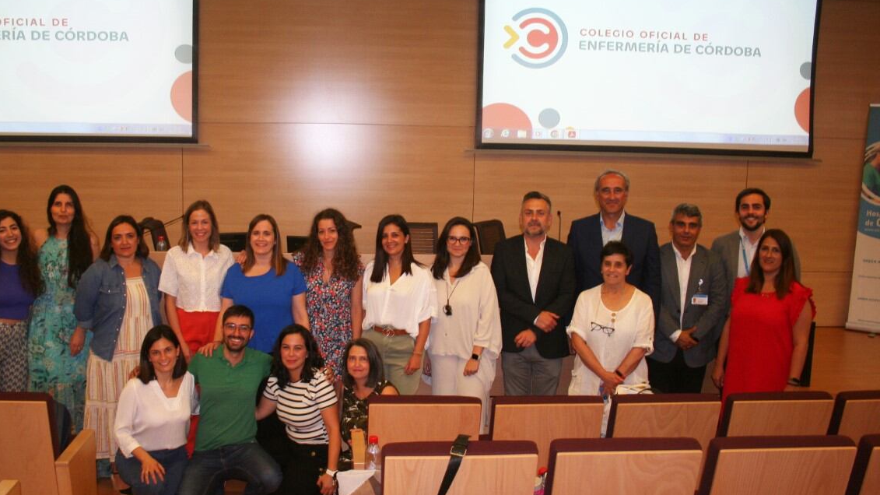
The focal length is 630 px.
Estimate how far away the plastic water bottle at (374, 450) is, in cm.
229.5
